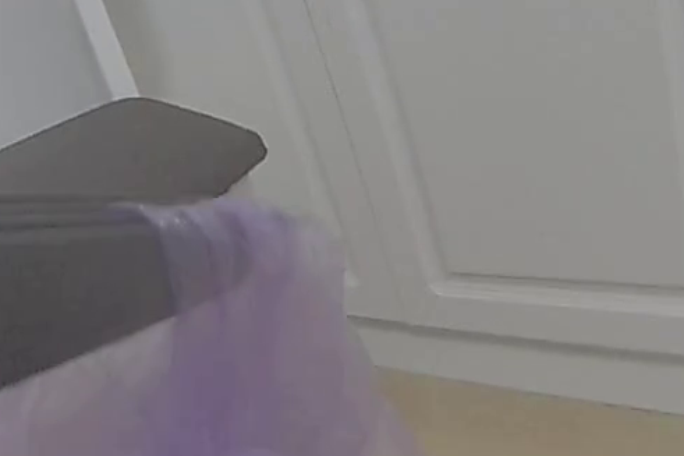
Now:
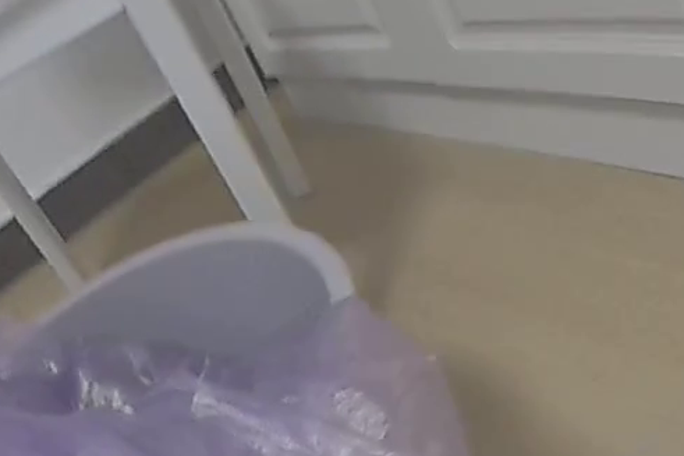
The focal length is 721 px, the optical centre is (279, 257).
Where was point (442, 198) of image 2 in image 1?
[421, 438]
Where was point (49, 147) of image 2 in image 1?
out of view
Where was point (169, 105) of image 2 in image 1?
hidden
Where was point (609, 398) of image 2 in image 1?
out of view
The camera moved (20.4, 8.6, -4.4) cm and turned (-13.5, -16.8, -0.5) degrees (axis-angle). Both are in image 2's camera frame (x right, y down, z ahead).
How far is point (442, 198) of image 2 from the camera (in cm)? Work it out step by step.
Match in image 1: (421, 438)
Lens distortion: small
With the camera's turn undone = (421, 438) rotated by (13.5, 16.8, 0.5) degrees = (652, 275)
Parallax in x = 652 − 442 = 210 px
Pixels from centre = 652 − 279 = 373 px
Depth = (focal length × move right − pixels from centre × move ahead) / parallax = (721 × 20.4 − 373 × (-4.4)) / 210 = (14708.4 − (-1641.2)) / 210 = 16349.6 / 210 = 77.9 cm
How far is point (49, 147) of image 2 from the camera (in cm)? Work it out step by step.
Match in image 1: out of view, so can't triangulate
Estimated depth ≈ 117.9 cm
